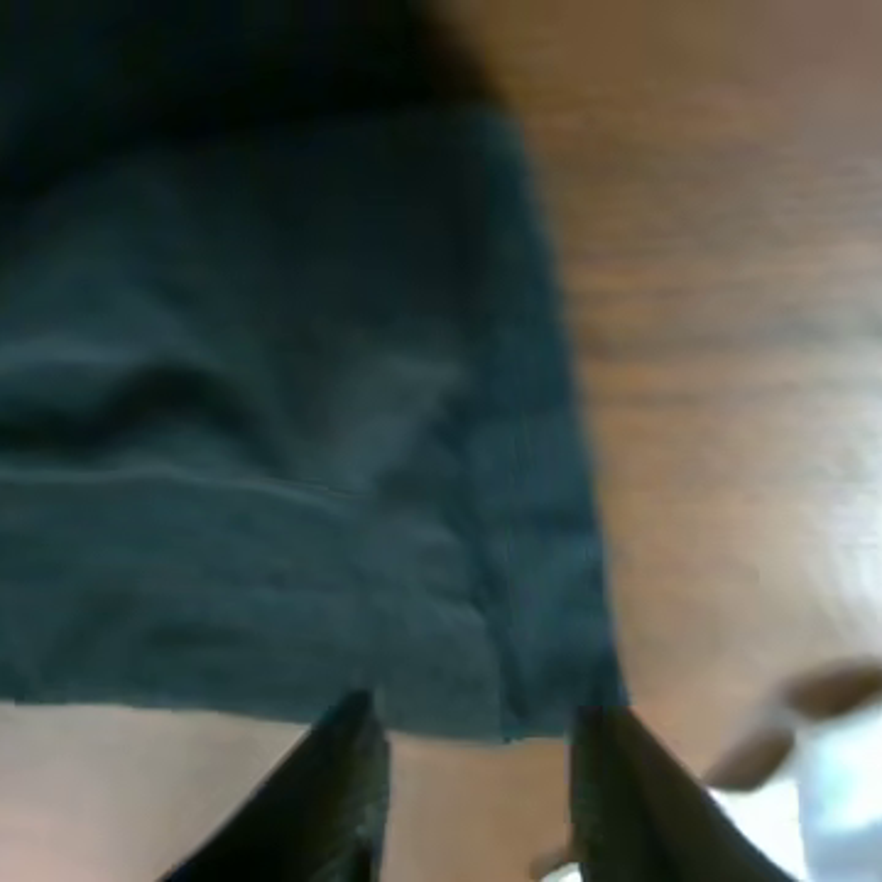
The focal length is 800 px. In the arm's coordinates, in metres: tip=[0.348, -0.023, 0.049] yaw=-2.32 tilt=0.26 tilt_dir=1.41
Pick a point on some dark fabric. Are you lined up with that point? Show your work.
Dark fabric: at (145, 449)
Spot straight below the gripper: (550, 462)
Error right in the picture ≈ -0.081 m
Error up in the picture ≈ -0.008 m
Picture right, in the arm's axes = (cos(yaw), sin(yaw)) = (cos(-2.32), sin(-2.32)) = (-0.681, -0.732)
Picture up, in the arm's axes = (-sin(yaw), cos(yaw)) = (0.732, -0.681)
Move = error right × picture right + error up × picture up = -0.081 × (-0.681, -0.732) + (-0.008) × (0.732, -0.681) = (0.049, 0.065) m
Target = tip + move = (0.348, -0.023) + (0.049, 0.065) = (0.397, 0.042) m
Distance to move = √(0.049² + 0.065²) = 0.081 m
Lined up (within 0.02 m)? 0.081 ≥ 0.02, so no
